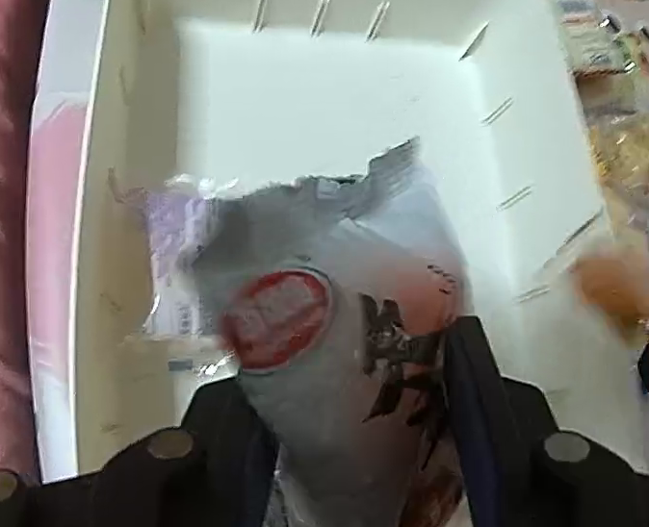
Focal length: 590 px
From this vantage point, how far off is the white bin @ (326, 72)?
0.361 meters
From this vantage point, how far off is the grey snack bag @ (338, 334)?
0.096 meters
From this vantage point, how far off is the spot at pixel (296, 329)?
0.092 meters
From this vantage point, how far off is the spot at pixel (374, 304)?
0.103 meters
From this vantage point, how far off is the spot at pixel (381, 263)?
0.109 meters
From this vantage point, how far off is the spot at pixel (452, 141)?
0.369 meters
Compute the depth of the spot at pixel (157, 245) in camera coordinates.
0.266 meters
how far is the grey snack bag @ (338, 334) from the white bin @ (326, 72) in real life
0.296 meters
